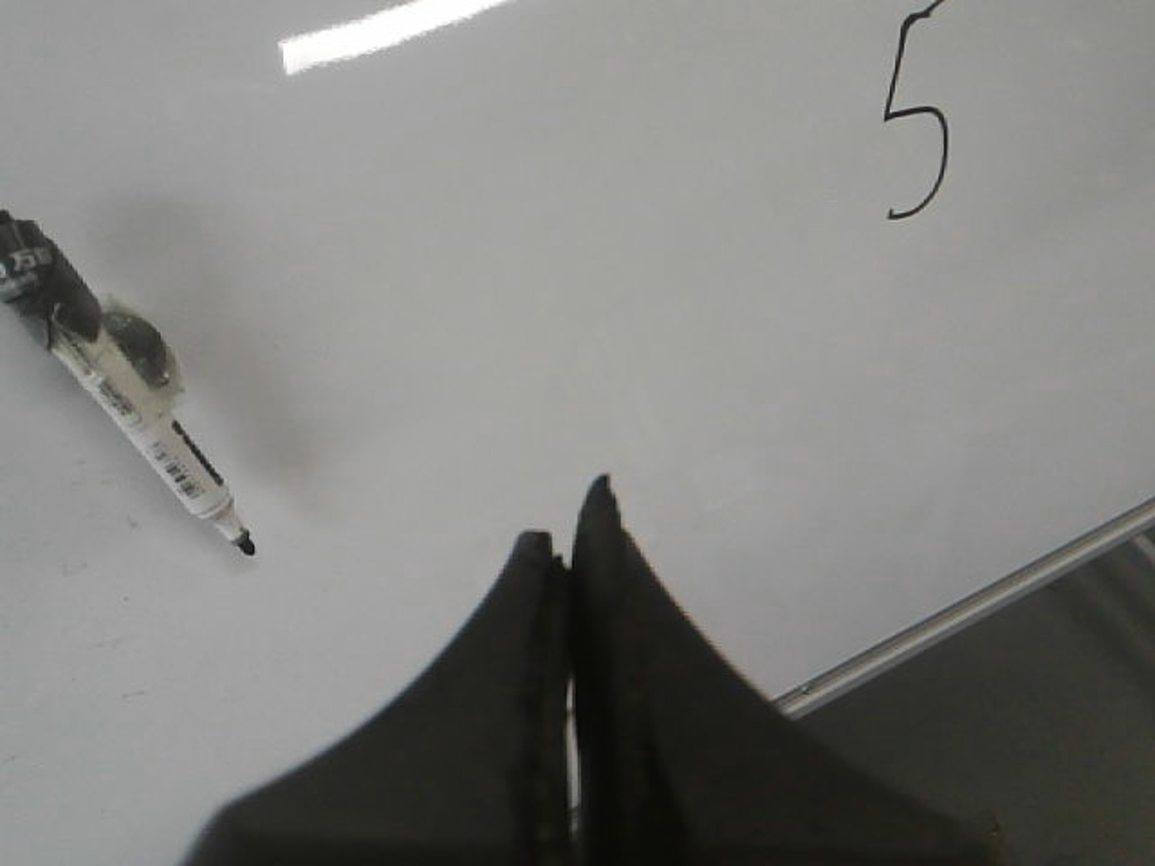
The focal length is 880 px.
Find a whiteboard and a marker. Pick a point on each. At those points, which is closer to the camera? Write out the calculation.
Whiteboard: pixel (508, 257), depth ≈ 33.7 cm
Marker: pixel (118, 356), depth ≈ 28.2 cm
Depths: 28.2 < 33.7
Answer: marker
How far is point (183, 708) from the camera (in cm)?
34.7
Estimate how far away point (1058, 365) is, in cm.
44.6
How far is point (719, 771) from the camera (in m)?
0.066
